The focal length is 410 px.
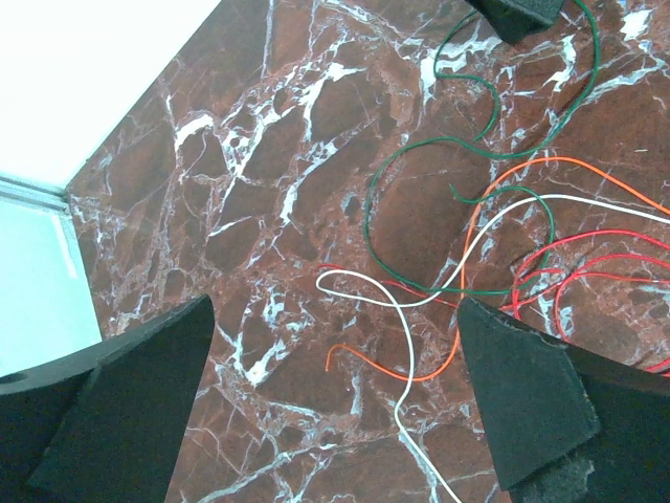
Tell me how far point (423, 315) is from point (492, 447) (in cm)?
18.1

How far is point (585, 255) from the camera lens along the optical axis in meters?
0.26

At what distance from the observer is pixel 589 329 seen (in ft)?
0.81

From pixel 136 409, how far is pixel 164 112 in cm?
48.7

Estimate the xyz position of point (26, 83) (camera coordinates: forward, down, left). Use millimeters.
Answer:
(489, -205, 374)

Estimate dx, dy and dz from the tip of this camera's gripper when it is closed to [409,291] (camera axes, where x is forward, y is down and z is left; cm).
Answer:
(15.8, 1.1, -6.1)

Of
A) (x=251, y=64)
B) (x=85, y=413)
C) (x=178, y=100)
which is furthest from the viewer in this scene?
(x=178, y=100)

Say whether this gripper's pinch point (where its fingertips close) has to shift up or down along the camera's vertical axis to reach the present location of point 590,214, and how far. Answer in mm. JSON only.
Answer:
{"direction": "up", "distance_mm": 42}

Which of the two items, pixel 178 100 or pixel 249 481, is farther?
pixel 178 100

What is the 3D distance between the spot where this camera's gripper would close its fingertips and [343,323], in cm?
18.5

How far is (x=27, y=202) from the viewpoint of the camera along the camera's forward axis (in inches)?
23.13

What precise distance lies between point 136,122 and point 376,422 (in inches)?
18.60

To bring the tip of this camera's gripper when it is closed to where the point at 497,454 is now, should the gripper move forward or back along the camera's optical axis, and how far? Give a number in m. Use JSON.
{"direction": "back", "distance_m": 0.034}

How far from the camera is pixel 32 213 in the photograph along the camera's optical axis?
0.59 m

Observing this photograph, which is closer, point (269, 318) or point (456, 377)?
point (456, 377)

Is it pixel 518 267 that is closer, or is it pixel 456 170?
pixel 518 267

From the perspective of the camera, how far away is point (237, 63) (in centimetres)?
45.2

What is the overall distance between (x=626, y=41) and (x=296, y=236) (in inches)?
10.90

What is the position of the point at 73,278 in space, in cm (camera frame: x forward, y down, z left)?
(57.2, 3.5, 37.0)

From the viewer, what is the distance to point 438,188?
31.1 centimetres

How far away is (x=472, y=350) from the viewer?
0.14 meters

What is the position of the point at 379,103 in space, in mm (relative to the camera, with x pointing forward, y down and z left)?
(351, -129, -37)

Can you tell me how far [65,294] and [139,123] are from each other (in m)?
0.25

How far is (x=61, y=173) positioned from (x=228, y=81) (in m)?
0.33

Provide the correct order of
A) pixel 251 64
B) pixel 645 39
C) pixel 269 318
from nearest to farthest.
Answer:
1. pixel 645 39
2. pixel 269 318
3. pixel 251 64

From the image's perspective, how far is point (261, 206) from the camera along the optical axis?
0.40 meters

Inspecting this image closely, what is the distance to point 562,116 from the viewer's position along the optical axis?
0.906ft
